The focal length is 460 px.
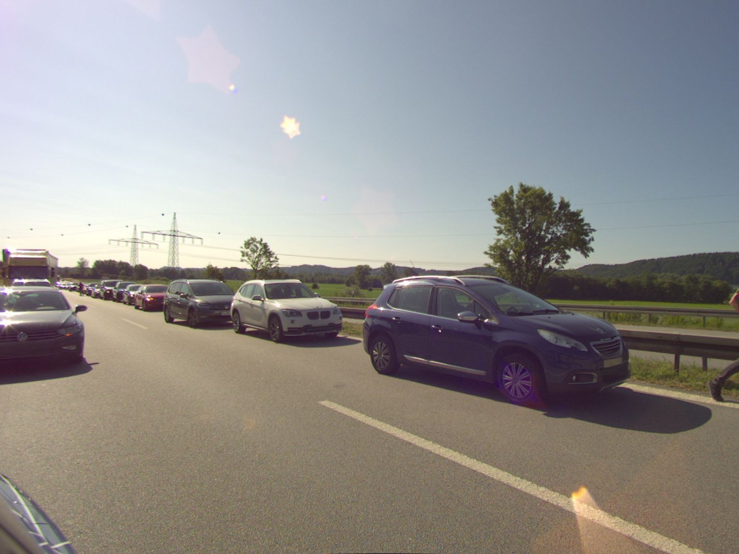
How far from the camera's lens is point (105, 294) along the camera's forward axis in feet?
142

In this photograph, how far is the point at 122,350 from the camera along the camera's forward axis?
34.5 ft

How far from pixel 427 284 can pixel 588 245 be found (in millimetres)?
24261

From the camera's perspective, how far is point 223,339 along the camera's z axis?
1247 centimetres

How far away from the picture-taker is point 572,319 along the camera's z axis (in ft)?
18.2

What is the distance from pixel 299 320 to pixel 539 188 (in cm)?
2374

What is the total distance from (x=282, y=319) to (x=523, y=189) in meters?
23.8

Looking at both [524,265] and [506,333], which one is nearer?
[506,333]

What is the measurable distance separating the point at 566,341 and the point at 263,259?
67.1 metres

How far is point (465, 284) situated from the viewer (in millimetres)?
6358

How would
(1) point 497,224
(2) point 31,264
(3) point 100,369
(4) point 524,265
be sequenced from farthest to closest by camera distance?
(2) point 31,264, (1) point 497,224, (4) point 524,265, (3) point 100,369

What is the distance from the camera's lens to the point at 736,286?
5.23 metres

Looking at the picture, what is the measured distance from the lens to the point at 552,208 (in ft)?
92.7

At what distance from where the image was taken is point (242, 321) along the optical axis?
1331cm

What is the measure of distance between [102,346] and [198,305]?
14.3 feet

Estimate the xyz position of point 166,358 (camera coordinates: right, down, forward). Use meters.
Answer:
(-3.99, 1.56, 9.30)

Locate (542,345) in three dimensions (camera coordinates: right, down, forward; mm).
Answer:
(1958, 748, 5115)

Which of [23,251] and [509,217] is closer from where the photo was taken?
[509,217]

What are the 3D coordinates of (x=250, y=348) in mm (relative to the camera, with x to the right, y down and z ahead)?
(-2699, 1575, 10581)

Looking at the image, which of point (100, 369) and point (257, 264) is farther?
point (257, 264)

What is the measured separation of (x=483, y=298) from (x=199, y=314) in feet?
39.3

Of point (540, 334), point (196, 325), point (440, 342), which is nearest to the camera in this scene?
point (540, 334)

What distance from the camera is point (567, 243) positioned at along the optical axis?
26631 millimetres
